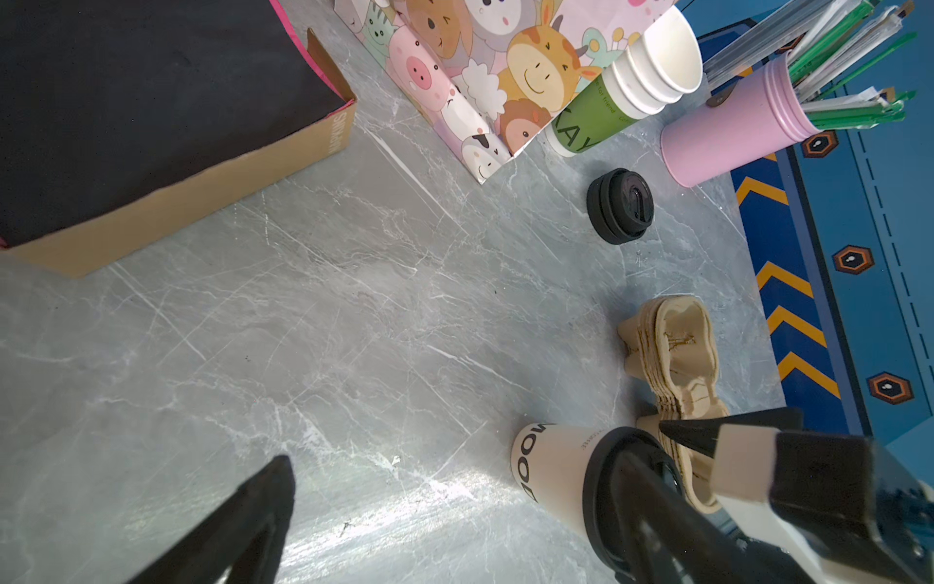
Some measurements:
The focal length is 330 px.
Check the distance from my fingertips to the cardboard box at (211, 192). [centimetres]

22.9 cm

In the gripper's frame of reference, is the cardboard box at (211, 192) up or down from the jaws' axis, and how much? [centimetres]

up 4.3 cm

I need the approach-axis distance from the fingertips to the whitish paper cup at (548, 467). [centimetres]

11.6 cm

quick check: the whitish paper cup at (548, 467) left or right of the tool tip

right

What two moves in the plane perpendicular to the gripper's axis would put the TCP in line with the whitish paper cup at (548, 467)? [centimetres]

right 7.6 cm; down 15.9 cm

